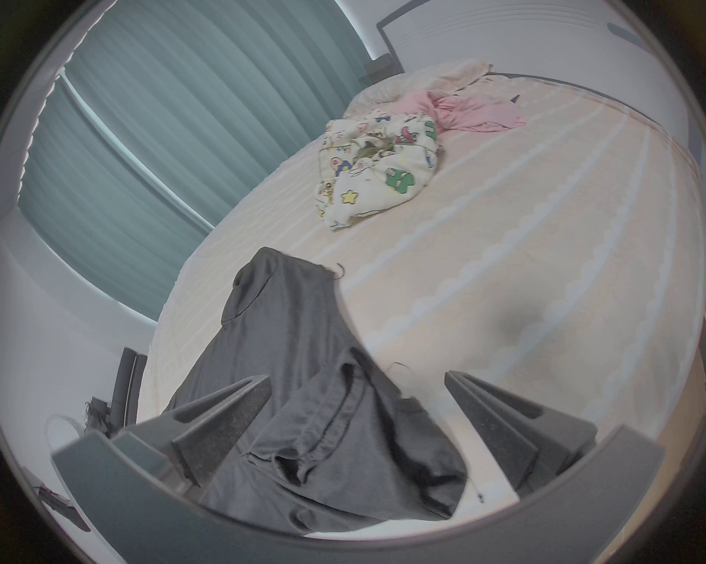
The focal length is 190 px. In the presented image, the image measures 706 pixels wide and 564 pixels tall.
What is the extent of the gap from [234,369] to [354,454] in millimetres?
218

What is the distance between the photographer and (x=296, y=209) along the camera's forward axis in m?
0.433

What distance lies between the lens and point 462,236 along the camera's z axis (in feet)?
0.593

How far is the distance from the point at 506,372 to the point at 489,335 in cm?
3.1

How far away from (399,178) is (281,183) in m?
0.614

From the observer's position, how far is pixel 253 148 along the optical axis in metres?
1.103

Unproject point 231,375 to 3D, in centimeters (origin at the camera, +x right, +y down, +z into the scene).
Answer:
(-18.0, 14.0, 23.7)

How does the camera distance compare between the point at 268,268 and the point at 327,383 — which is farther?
the point at 268,268

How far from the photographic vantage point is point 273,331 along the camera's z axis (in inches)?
9.35

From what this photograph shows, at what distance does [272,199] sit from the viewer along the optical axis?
0.612 meters

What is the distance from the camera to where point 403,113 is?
286mm

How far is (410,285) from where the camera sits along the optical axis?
0.183 m

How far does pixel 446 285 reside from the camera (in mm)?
164

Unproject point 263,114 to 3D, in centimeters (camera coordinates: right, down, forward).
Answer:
(-62.1, -115.8, 97.3)

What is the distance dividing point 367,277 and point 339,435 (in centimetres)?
15.9

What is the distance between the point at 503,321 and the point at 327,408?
0.543 feet

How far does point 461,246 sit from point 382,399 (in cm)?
16.1

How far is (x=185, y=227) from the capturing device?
1244 mm

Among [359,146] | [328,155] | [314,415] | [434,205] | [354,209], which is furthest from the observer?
[328,155]

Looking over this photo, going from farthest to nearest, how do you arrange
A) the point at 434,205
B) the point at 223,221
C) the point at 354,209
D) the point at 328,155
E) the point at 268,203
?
the point at 223,221, the point at 268,203, the point at 328,155, the point at 354,209, the point at 434,205

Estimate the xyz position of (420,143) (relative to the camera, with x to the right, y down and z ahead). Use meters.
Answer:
(0.098, -0.202, 0.230)

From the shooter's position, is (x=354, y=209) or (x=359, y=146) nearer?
(x=354, y=209)
